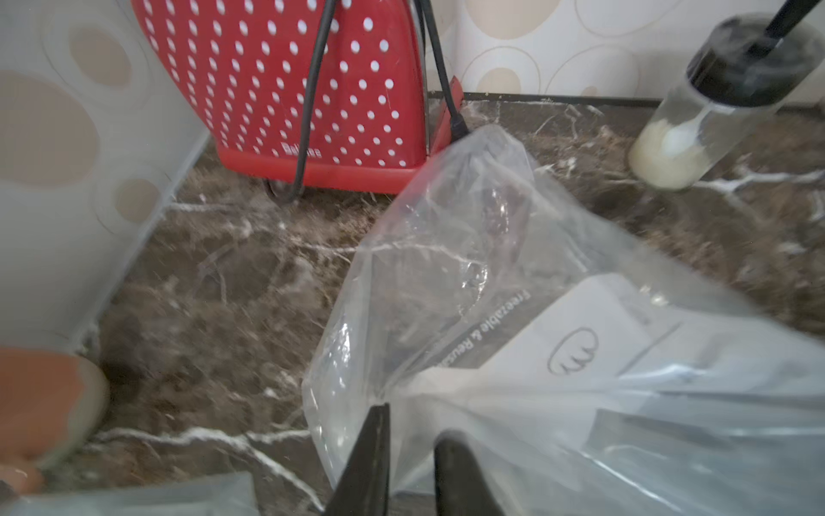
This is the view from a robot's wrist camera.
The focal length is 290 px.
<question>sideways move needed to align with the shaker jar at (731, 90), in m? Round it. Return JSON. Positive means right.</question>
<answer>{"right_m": 0.22}</answer>
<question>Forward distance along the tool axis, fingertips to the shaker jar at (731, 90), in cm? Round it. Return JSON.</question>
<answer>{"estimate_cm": 16}</answer>
